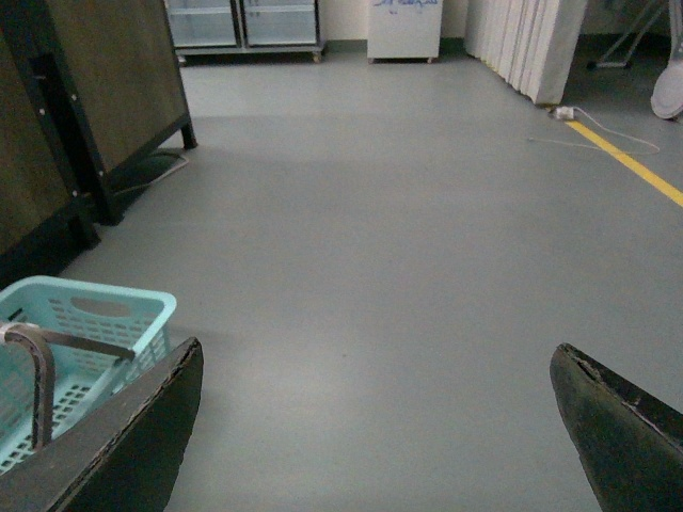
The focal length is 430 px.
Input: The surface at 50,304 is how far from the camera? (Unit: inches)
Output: 27 in
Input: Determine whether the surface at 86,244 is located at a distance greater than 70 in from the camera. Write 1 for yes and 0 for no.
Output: 0
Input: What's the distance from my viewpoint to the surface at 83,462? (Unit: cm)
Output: 6 cm
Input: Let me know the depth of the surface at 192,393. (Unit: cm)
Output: 9 cm
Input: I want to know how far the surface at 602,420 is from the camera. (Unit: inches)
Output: 3 in
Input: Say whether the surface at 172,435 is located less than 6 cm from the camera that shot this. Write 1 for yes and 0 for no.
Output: 0
